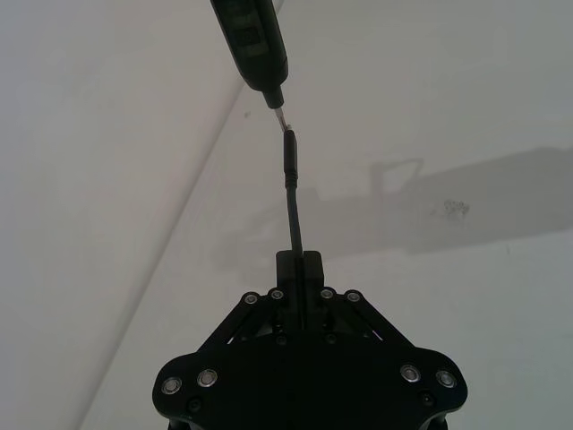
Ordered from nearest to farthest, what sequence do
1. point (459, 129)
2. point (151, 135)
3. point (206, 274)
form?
point (459, 129) → point (206, 274) → point (151, 135)

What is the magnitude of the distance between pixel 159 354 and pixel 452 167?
333 millimetres

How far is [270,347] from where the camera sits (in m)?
0.113

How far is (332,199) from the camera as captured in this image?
33.4 cm

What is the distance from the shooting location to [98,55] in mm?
398

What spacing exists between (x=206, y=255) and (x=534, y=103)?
1.137ft

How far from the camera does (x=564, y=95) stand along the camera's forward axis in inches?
11.73

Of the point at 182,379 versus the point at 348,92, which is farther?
the point at 348,92

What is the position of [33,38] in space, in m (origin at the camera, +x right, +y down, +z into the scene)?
(-0.248, -0.175, 0.343)

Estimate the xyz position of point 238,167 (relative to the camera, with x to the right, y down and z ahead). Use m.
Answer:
(-0.059, -0.062, 0.442)

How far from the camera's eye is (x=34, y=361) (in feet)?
1.094

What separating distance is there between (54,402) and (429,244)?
0.387 metres

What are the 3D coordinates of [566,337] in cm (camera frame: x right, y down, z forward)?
(16.8, 7.2, 20.9)

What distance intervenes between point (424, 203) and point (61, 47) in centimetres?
39.4

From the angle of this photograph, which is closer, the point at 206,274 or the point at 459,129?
the point at 459,129

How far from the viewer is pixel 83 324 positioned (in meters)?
0.375

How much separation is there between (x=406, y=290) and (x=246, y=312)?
159 millimetres

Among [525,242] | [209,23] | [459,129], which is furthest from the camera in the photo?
[209,23]

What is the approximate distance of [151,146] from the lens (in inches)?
17.91

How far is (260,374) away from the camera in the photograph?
104mm

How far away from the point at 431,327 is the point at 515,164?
15.0cm

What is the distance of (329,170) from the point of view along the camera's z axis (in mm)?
355
